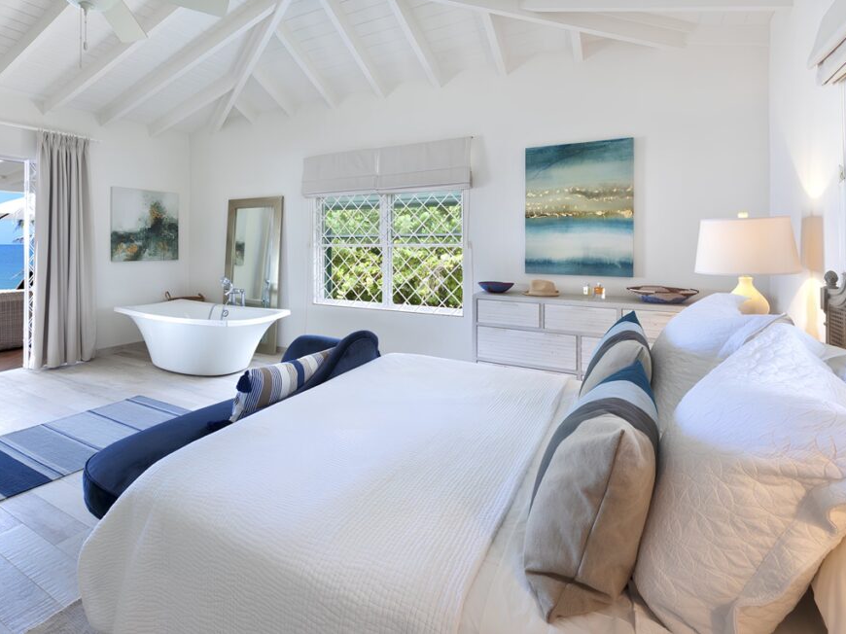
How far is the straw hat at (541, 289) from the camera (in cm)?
386.7
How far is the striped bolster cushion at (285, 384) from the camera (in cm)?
199.1
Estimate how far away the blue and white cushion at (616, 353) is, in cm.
155.2
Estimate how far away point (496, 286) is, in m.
4.000
